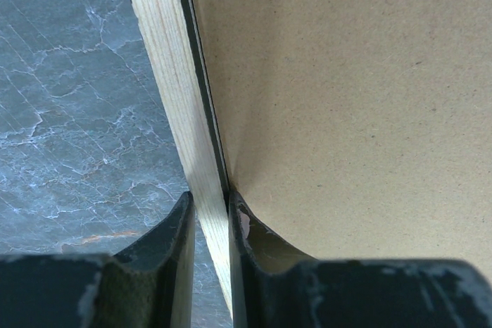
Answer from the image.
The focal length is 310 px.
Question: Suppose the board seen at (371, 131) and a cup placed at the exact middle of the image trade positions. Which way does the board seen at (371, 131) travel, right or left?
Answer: left

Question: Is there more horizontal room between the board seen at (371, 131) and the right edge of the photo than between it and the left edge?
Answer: no

